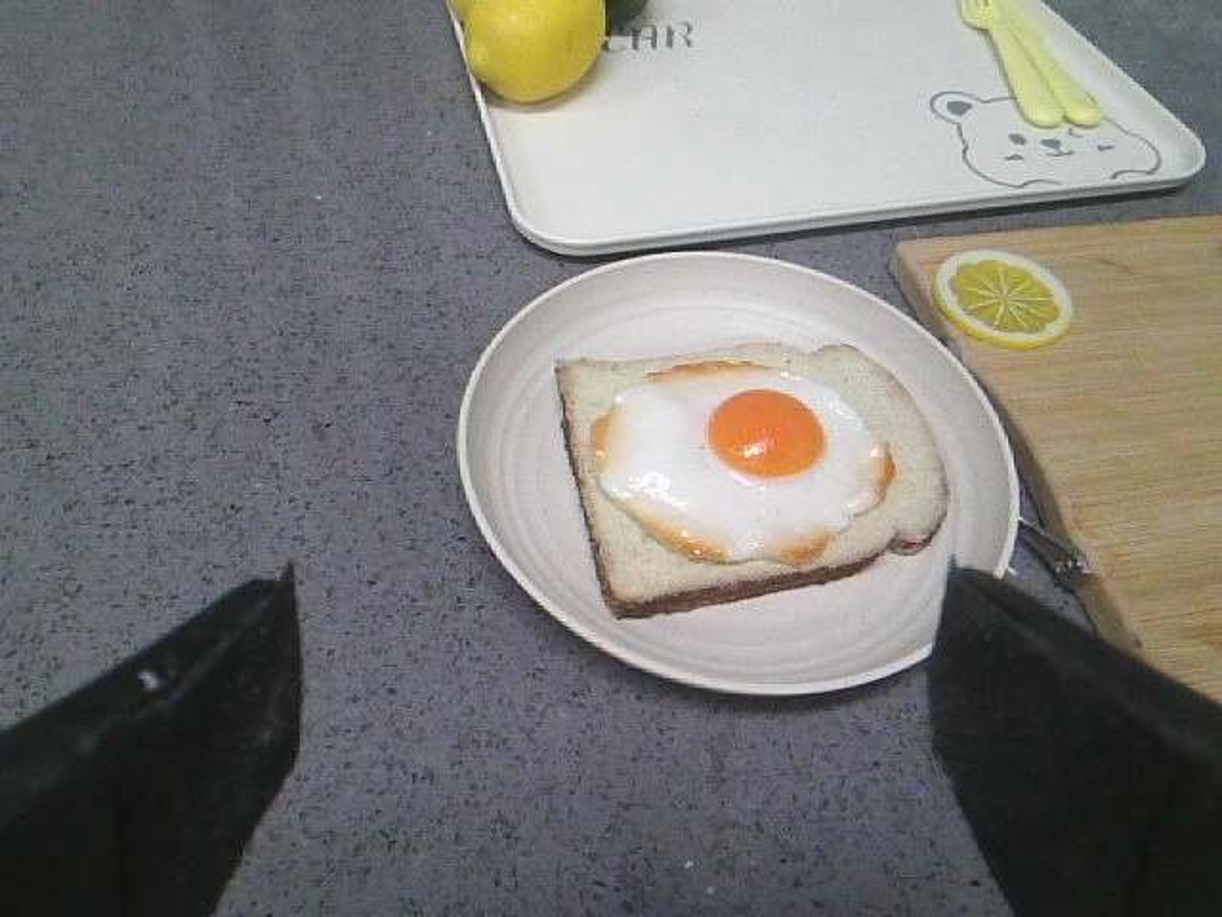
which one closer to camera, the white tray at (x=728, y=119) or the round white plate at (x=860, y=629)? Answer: the round white plate
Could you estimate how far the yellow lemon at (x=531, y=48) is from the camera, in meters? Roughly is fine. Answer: 0.48 m
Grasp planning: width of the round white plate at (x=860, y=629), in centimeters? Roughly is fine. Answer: 19 cm
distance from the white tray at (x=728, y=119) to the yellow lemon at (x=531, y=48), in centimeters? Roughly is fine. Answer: 11 cm
